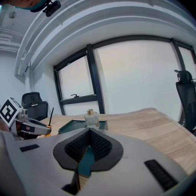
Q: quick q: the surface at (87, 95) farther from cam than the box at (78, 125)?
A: Yep
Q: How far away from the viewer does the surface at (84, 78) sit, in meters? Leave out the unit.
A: 0.918
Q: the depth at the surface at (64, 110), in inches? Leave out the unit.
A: 44.3
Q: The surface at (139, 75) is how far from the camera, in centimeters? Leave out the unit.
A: 72.6
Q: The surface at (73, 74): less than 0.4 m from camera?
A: Nope
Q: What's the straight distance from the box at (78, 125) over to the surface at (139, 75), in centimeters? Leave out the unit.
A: 95.6
